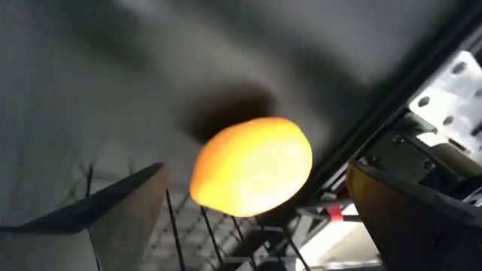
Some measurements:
The orange-yellow fruit sits 133 mm from the camera.
The orange-yellow fruit measures 74 mm across.
